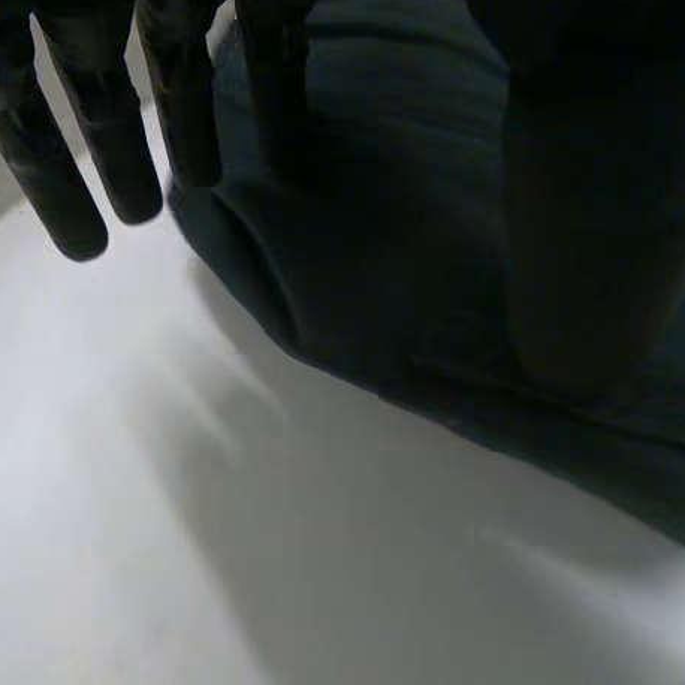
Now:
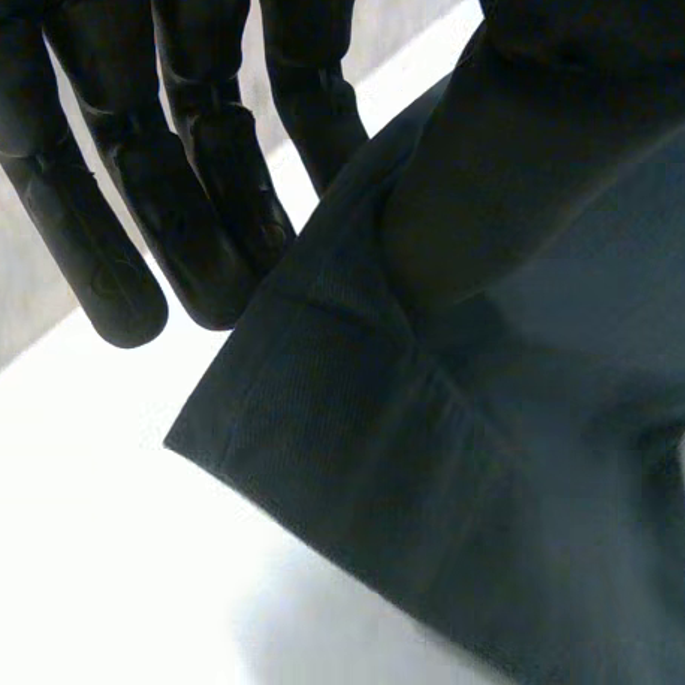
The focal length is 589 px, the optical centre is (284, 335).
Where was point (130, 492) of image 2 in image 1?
[106, 275]
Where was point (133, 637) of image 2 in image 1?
[90, 377]
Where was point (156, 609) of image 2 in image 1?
[114, 354]
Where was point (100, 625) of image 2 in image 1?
[62, 373]
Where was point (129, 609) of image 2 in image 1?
[89, 358]
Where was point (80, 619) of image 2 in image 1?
[45, 372]
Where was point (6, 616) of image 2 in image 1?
out of view
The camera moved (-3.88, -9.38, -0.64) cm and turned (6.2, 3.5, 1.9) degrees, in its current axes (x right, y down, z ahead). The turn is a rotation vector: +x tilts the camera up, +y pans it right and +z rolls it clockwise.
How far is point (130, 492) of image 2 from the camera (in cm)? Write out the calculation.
Same point in image 1: (106, 275)
Lens distortion: small
Corrected for the turn = (106, 275) rotated by (-6.2, -3.5, -1.9) degrees = (66, 345)
Disparity in y = 345 - 492 = -147 px
Pixels from centre = 345 - 335 = 10 px
Depth = (focal length * move down - pixels from centre * move ahead) / disparity = (589 * (-9.38) - 10 * (-0.64)) / (-147) = (-5524.82 - (-6.4)) / (-147) = -5518.42 / (-147) = 37.5 cm
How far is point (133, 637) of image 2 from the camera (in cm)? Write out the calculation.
Same point in image 1: (90, 377)
Lens distortion: small
Corrected for the turn = (90, 377) rotated by (-6.2, -3.5, -1.9) degrees = (49, 451)
Disparity in y = 451 - 637 = -186 px
Pixels from centre = 451 - 335 = 116 px
Depth = (focal length * move down - pixels from centre * move ahead) / disparity = (589 * (-9.38) - 116 * (-0.64)) / (-186) = (-5524.82 - (-74.24)) / (-186) = -5450.58 / (-186) = 29.3 cm
